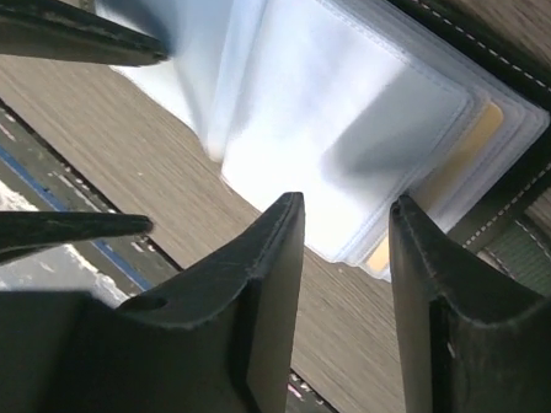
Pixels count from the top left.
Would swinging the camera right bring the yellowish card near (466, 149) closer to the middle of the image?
yes

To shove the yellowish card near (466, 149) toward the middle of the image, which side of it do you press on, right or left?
right

